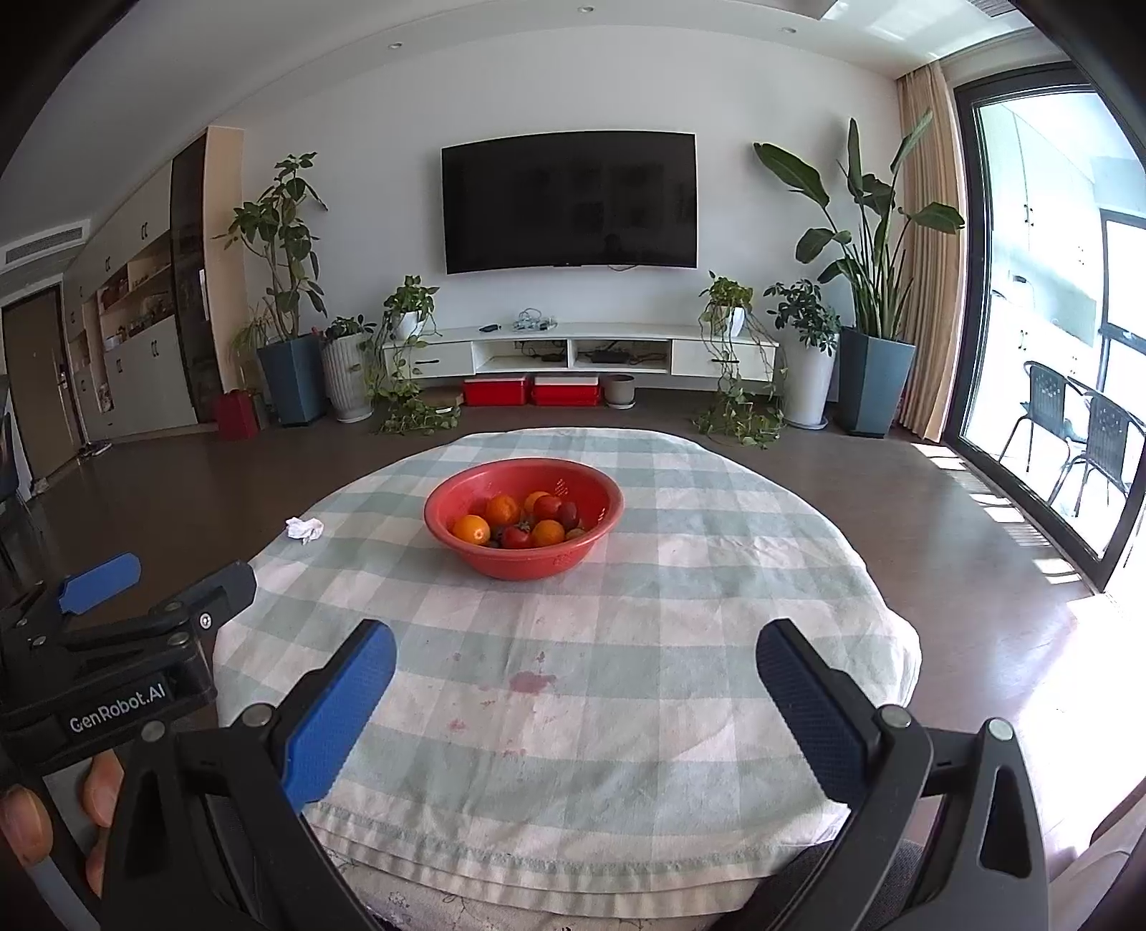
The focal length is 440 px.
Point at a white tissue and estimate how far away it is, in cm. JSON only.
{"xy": [312, 528], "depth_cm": 46.3}
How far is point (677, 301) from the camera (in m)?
2.178
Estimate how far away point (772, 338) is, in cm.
196.9
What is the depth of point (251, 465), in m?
1.903
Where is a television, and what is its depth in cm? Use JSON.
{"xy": [551, 198], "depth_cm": 191.6}
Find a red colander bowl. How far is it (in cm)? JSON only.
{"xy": [591, 489], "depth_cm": 48.3}
